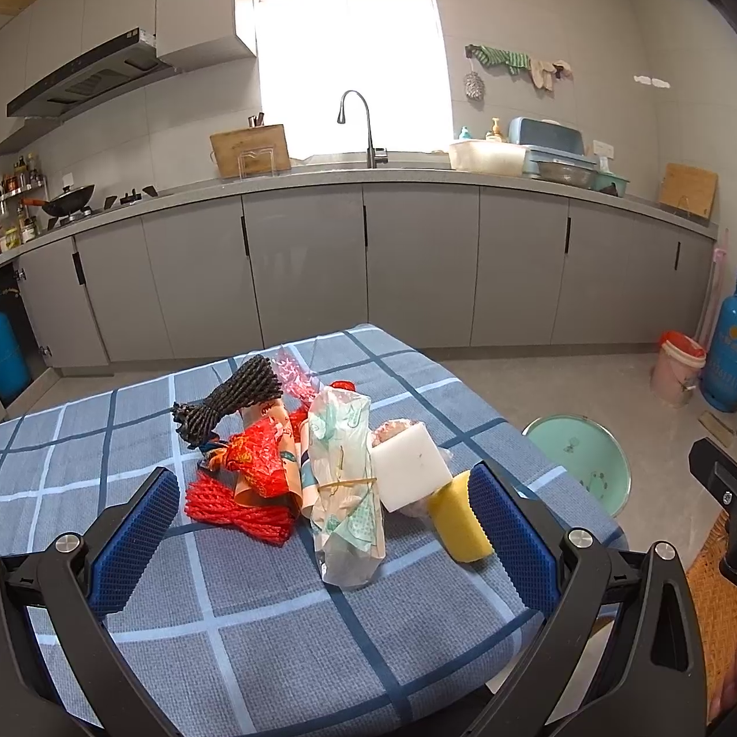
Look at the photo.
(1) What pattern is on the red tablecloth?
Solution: The tablecloth is blue rather than red, and it has a plaid pattern.
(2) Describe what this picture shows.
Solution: A two-jawed gripper reaches toward a pile of assorted items, including bundled cord and plastic packaging, on a cloth-covered table in a kitchen with grey cabinets.
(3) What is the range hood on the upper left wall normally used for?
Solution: It is used to draw away smoke, steam and smells from cooking.
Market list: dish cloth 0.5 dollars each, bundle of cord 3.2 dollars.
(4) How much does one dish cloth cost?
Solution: 0.5 dollars
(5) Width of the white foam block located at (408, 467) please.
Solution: 5.5 centimetres
